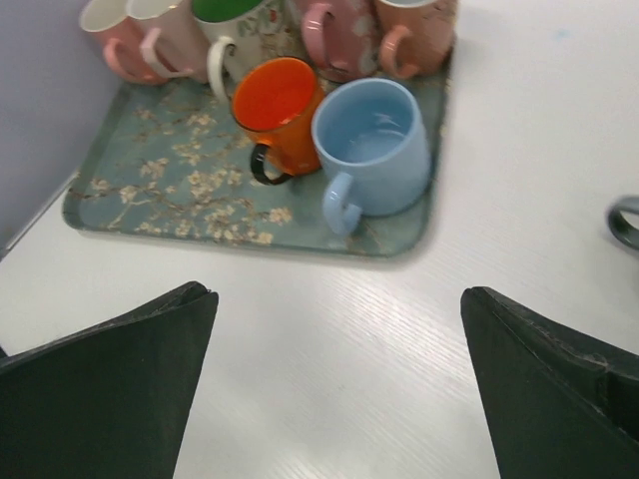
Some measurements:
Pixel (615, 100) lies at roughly 39.2 centimetres from the camera.
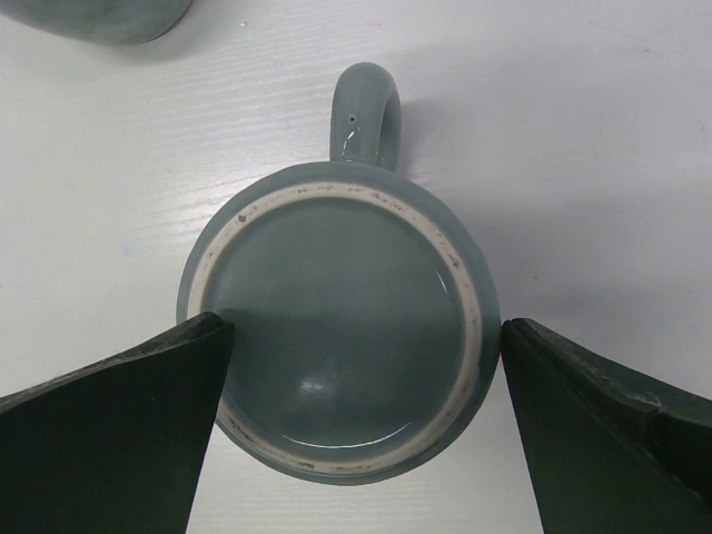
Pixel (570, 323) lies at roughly 21.5 centimetres from the camera.
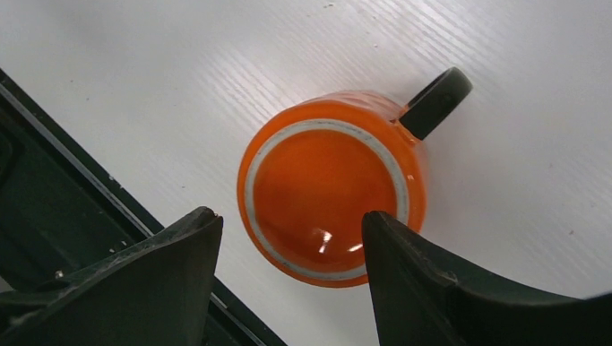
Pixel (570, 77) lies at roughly 20.1 centimetres from the camera.
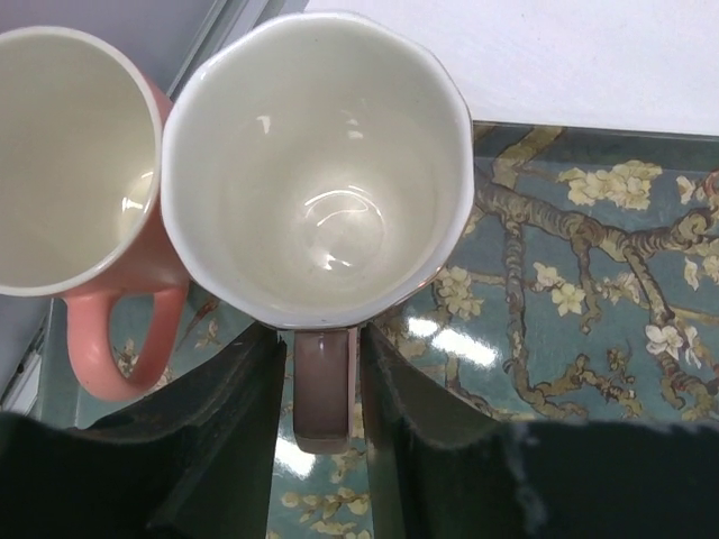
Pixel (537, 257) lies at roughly 23.2 centimetres from the camera.
